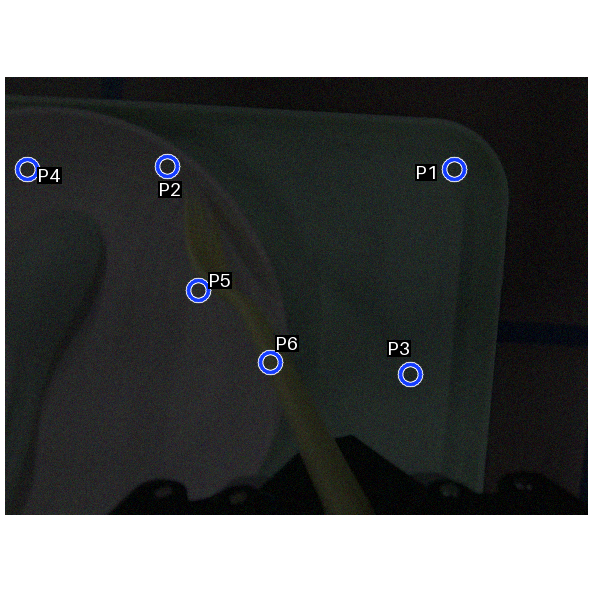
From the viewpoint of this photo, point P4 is 0.202 metres away.
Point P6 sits 0.157 metres from the camera.
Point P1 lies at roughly 0.205 metres from the camera.
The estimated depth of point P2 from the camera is 0.198 metres.
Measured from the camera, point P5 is 0.209 metres away.
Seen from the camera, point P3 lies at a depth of 0.210 metres.
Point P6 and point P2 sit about 0.103 metres from each other.
